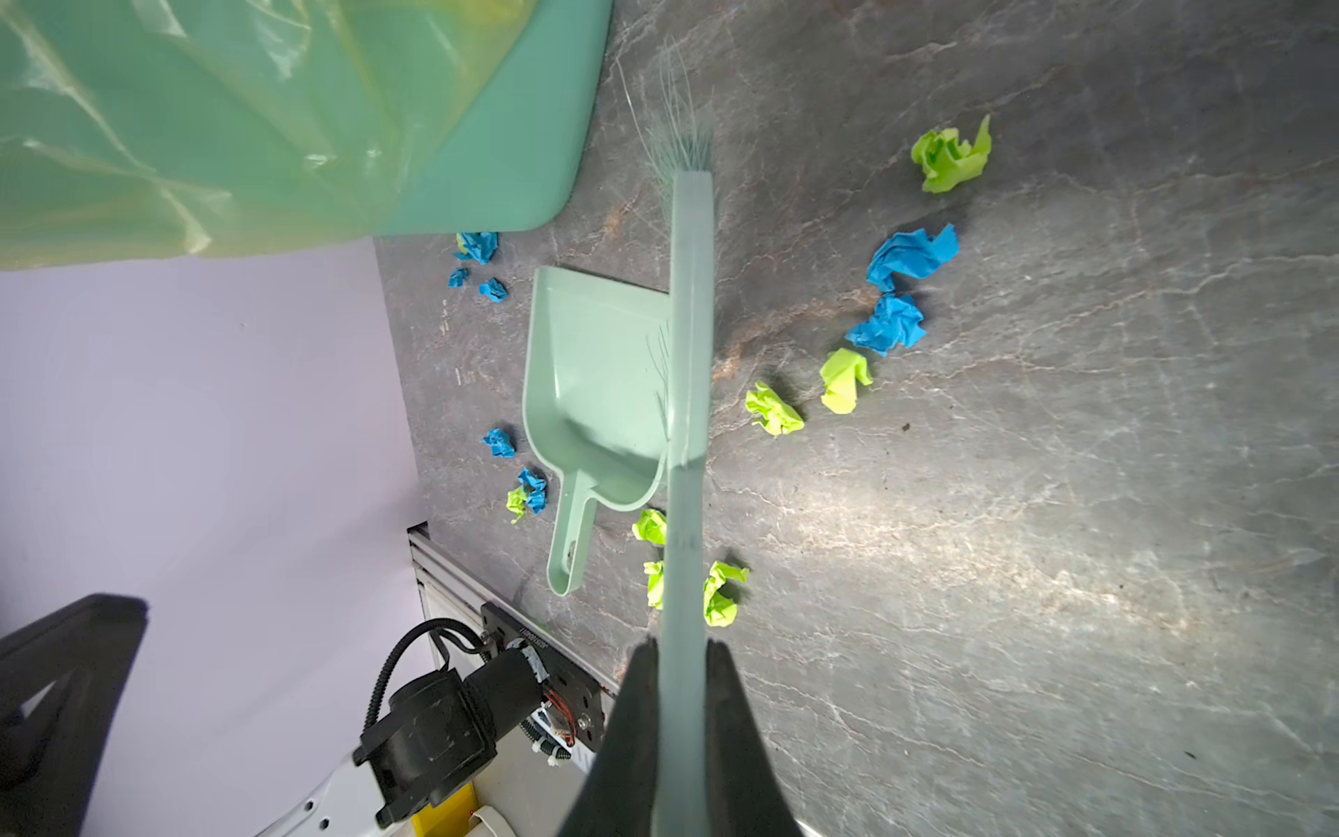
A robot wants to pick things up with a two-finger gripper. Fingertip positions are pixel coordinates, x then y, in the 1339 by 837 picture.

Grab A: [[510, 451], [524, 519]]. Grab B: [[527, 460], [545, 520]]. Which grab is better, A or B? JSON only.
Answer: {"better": "B", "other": "blocked"}

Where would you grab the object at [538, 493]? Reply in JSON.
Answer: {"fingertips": [[527, 453], [542, 525]]}

